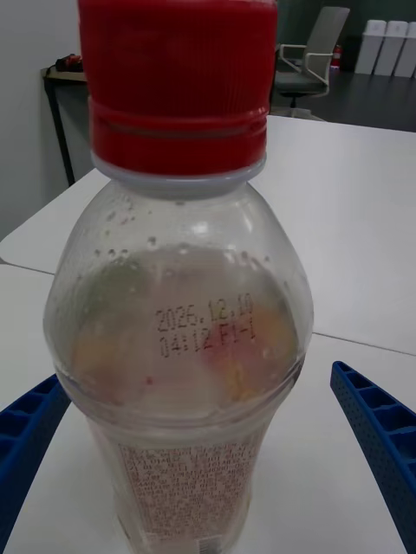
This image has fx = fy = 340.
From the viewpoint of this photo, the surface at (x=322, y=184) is 49.5 centimetres away.
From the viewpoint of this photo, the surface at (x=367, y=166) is 55.4 centimetres away.
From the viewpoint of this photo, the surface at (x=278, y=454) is 20.3 centimetres away.
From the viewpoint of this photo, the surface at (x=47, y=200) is 167.5 centimetres away.
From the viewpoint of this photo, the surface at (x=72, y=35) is 153.9 centimetres away.
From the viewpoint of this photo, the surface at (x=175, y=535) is 12.4 centimetres away.
